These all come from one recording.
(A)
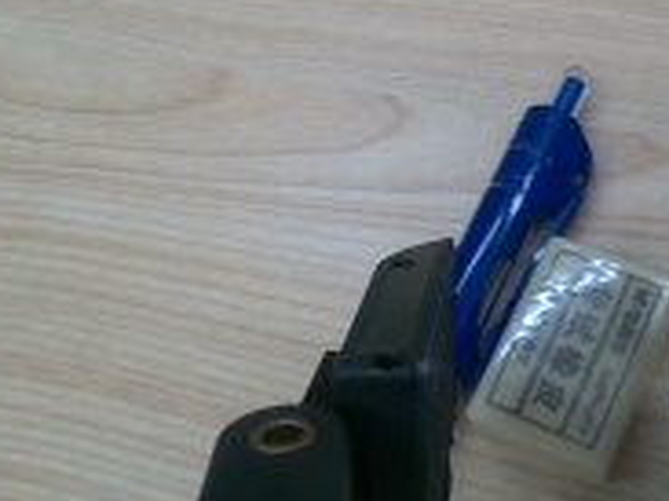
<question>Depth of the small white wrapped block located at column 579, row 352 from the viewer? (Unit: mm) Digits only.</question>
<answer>113</answer>
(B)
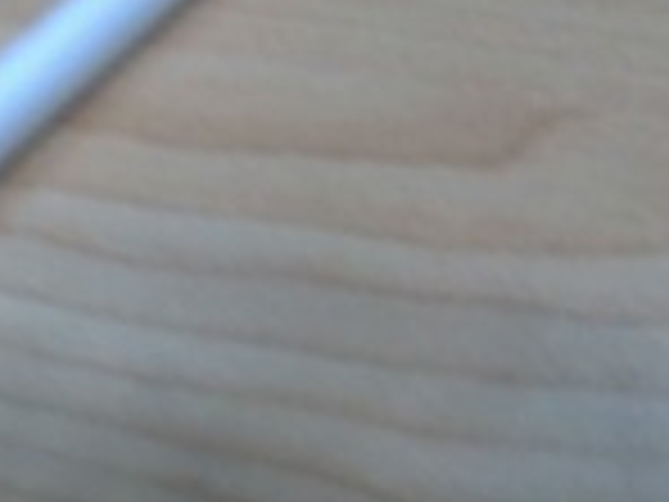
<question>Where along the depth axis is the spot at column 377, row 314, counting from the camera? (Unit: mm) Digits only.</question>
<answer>136</answer>
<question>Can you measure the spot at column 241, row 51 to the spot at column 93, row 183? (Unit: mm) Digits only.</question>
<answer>34</answer>
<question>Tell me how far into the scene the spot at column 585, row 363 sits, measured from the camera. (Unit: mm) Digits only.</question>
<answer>134</answer>
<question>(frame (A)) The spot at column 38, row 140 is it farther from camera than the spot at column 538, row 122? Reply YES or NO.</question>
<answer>YES</answer>
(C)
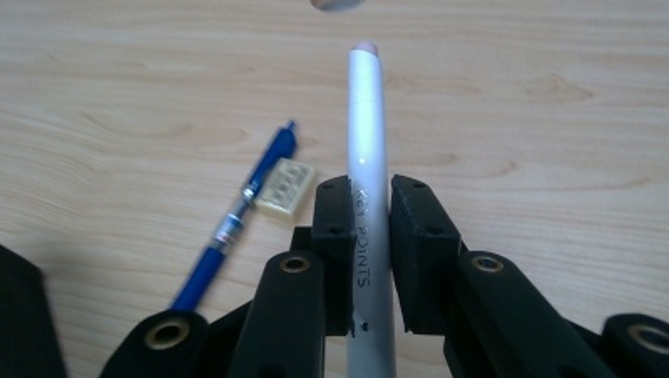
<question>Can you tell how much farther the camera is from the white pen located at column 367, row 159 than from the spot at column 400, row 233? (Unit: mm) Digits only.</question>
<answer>21</answer>
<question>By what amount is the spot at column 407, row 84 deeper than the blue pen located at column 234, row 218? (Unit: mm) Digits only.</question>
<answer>56</answer>
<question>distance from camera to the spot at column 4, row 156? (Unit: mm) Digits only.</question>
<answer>258</answer>
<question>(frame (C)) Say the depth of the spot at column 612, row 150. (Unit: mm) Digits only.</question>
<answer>202</answer>
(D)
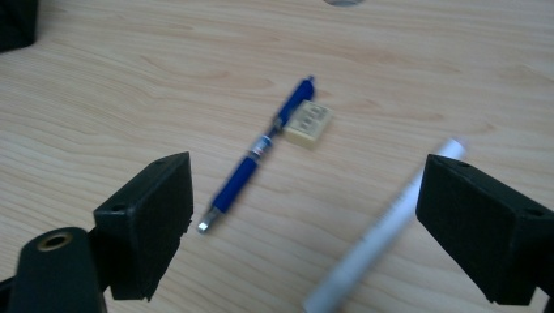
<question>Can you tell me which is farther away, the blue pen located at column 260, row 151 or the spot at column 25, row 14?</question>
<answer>spot at column 25, row 14</answer>
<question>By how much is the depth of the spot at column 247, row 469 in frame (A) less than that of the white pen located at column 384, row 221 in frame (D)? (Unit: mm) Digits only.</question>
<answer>83</answer>
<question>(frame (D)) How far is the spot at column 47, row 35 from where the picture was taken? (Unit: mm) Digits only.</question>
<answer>313</answer>
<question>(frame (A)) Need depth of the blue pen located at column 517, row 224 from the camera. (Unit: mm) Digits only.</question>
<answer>129</answer>
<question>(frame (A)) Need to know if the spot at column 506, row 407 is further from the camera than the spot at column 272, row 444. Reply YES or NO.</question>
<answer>YES</answer>
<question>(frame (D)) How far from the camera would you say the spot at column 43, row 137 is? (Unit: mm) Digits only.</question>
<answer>221</answer>
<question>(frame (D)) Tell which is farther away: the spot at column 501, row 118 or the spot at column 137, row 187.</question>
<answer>spot at column 501, row 118</answer>
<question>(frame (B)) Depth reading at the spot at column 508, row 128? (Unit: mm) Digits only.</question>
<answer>154</answer>
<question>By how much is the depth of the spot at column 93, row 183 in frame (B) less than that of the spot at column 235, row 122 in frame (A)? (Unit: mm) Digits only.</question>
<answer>27</answer>
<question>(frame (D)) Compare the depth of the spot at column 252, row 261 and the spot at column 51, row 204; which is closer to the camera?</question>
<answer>spot at column 252, row 261</answer>
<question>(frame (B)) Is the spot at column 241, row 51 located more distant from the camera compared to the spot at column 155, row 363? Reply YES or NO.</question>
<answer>YES</answer>
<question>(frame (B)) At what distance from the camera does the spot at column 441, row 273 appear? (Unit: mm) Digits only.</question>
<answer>140</answer>
